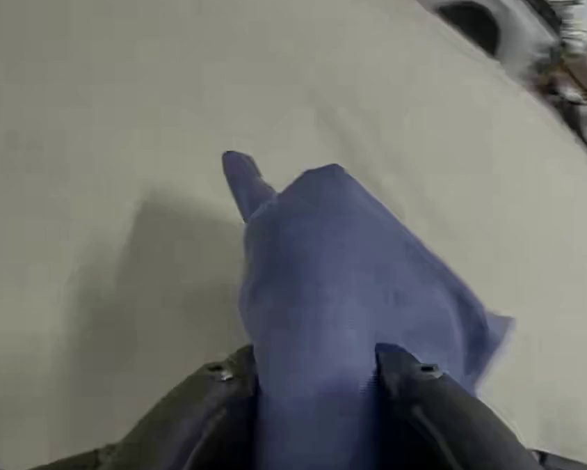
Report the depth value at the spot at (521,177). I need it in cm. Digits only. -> 56.1
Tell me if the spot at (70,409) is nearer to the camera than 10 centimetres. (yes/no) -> no
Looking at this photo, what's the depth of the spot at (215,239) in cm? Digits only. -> 21.7
